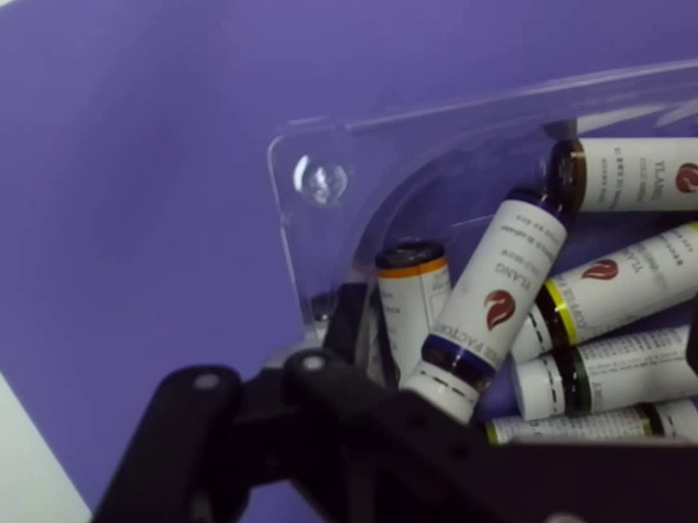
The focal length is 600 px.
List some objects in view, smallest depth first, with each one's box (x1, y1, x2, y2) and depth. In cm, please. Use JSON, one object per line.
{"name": "small labeled bottle", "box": [400, 188, 567, 423], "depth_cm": 17.3}
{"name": "small labeled bottle", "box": [375, 241, 451, 376], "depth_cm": 18.8}

